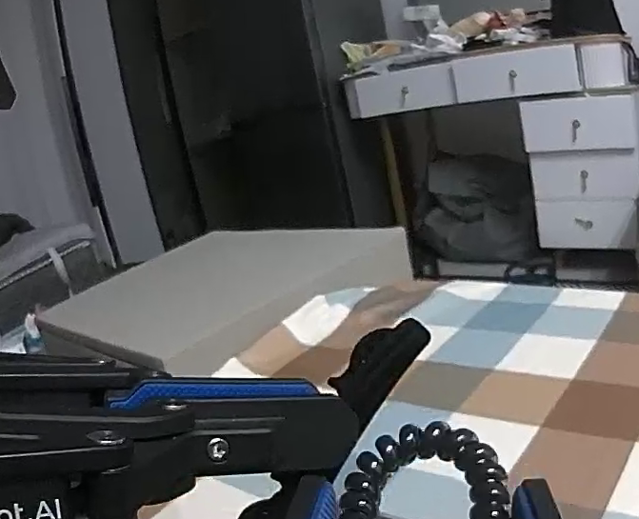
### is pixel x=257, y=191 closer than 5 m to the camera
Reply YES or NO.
YES.

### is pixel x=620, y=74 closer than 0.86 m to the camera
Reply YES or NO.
NO.

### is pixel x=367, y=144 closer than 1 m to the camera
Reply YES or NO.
NO.

